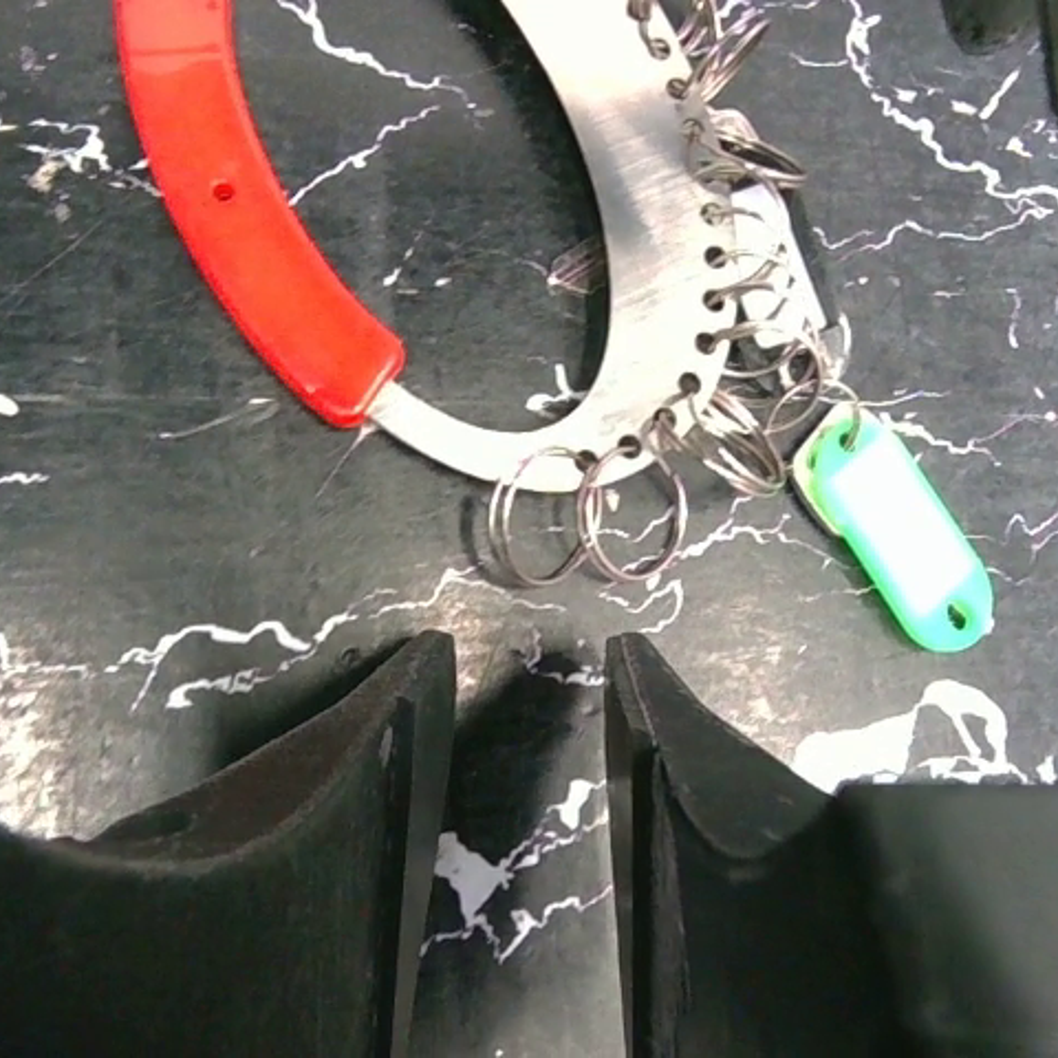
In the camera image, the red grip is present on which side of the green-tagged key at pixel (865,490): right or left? Left.
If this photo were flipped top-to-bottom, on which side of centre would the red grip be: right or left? Left.
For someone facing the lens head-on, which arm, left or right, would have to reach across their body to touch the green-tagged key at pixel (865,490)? Right.
